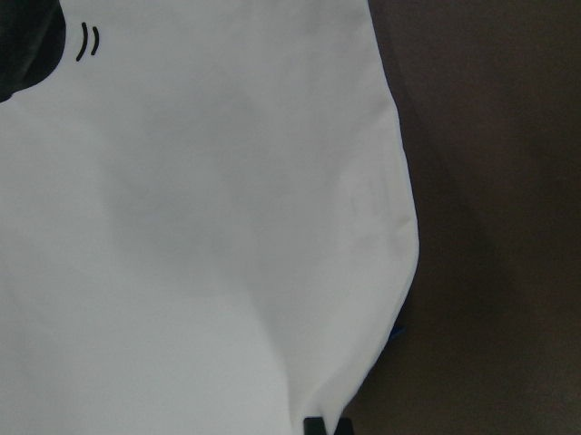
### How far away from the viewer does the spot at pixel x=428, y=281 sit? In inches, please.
Approximately 8.1 in.

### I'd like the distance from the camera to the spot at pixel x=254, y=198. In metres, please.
Approximately 0.223 m.

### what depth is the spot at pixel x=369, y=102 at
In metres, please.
Approximately 0.212 m.

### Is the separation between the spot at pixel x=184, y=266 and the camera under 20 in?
Yes.

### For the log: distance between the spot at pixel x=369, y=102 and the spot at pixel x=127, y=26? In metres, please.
Approximately 0.145 m.

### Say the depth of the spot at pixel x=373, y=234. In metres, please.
Approximately 0.210 m.

